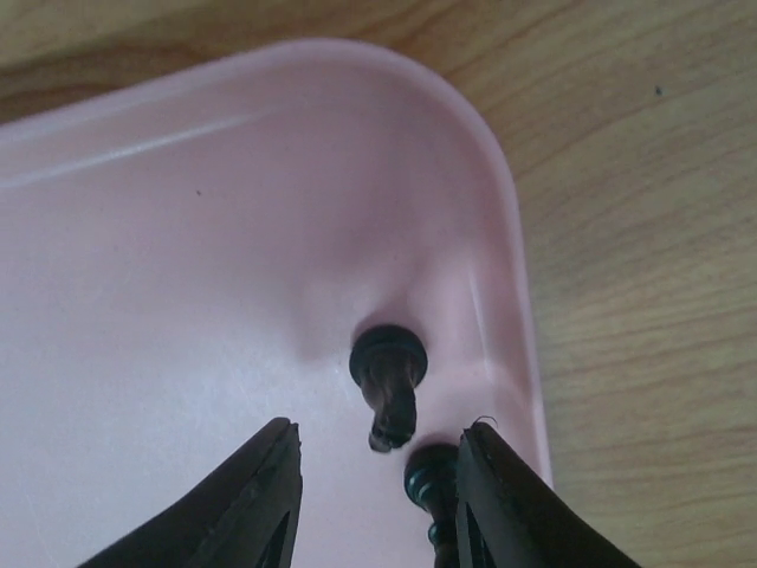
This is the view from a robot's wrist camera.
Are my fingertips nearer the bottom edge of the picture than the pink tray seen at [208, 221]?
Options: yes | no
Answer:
yes
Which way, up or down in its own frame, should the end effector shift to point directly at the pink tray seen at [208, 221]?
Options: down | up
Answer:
up
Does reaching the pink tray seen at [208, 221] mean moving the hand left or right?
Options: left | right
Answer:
left
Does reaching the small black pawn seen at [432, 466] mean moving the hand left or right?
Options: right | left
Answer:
right
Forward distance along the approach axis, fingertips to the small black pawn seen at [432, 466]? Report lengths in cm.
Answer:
1.6cm.
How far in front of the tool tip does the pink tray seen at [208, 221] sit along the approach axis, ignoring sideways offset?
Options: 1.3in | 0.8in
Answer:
0.8in
